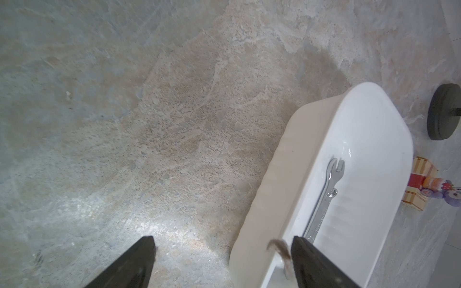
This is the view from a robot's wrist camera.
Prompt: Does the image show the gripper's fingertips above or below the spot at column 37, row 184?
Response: The gripper's fingertips appear below the spot at column 37, row 184 in the image.

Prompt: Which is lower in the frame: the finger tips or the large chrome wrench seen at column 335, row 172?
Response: The finger tips are lower in the frame.

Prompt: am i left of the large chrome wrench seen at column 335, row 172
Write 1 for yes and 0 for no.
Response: 1

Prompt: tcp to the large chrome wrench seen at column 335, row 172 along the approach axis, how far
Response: Still 121 mm.

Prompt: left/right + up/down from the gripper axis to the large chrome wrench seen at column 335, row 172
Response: You'd move 151 mm to the right and 37 mm down.

